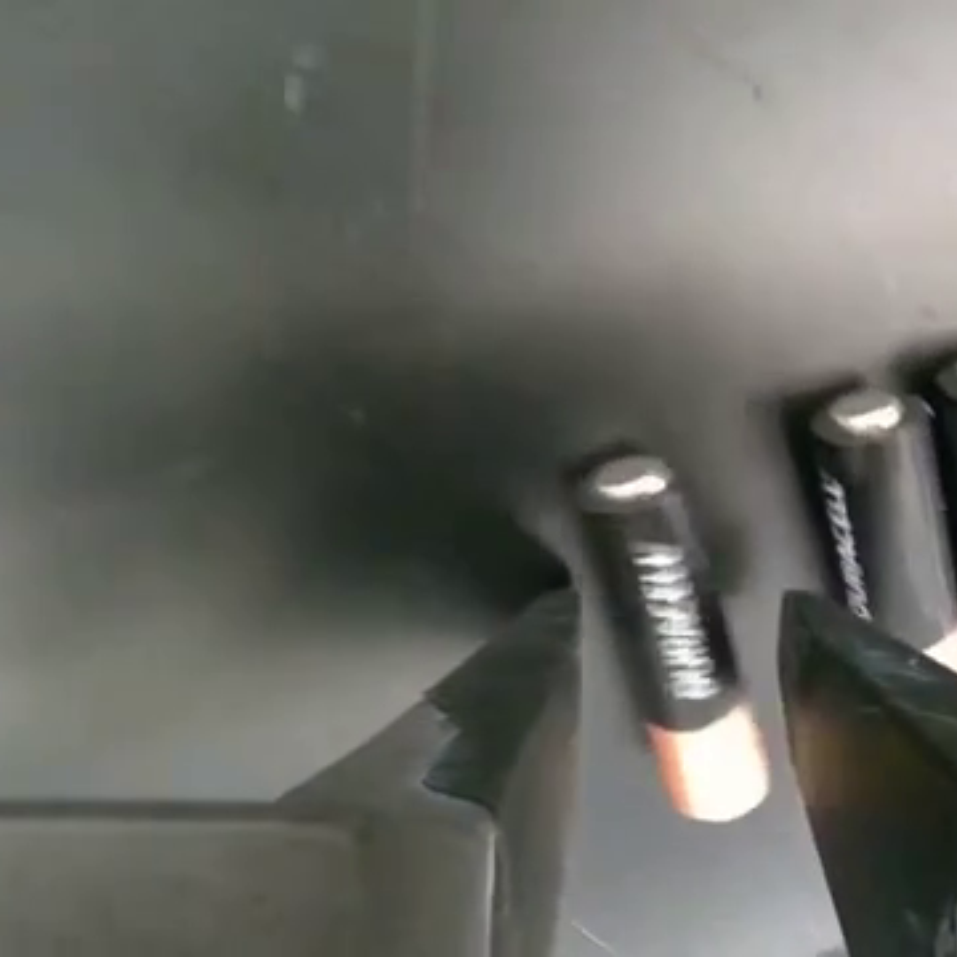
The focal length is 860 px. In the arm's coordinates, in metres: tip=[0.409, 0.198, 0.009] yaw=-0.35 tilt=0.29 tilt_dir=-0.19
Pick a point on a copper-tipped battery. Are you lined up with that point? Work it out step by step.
Copper-tipped battery: at (668, 612)
Spot straight below the gripper: (677, 627)
Error right in the image ≈ -0.002 m
Error up in the image ≈ 0.003 m
Image right, in the arm's axes = (cos(yaw), sin(yaw)) = (cos(-0.35), sin(-0.35)) = (0.939, -0.343)
Image up, in the arm's axes = (-sin(yaw), cos(yaw)) = (0.343, 0.939)
Move = error right · image right + error up · image up = -0.002 · (0.939, -0.343) + 0.003 · (0.343, 0.939) = (-0.001, 0.004) m
Target = tip + move = (0.409, 0.198) + (-0.001, 0.004) = (0.408, 0.202) m
Distance to move = √((-0.001)² + 0.004²) = 0.004 m
Lined up (within 0.02 m)? 0.004 < 0.02, so yes
